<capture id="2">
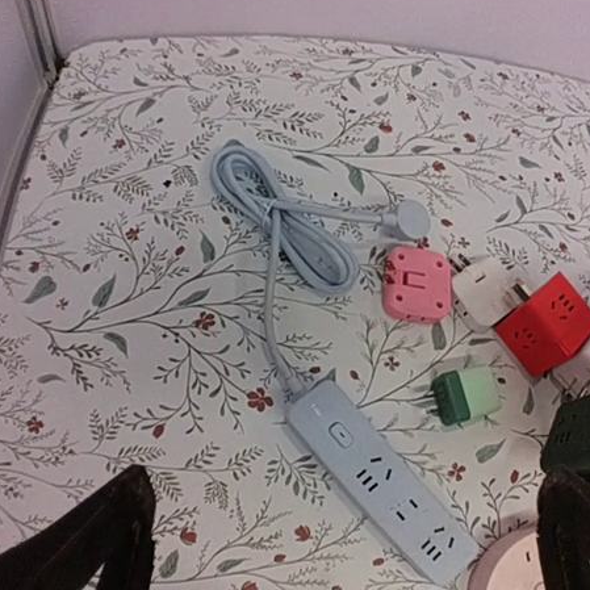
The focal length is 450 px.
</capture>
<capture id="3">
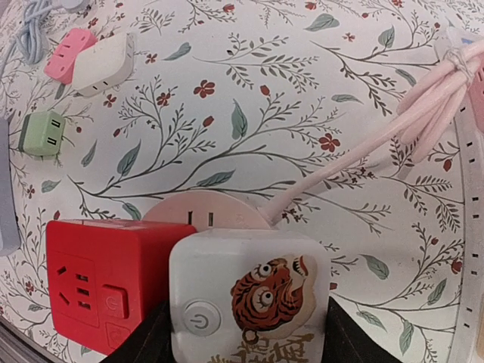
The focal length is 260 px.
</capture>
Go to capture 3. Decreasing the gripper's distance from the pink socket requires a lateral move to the left.
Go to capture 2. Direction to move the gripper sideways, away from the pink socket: left.
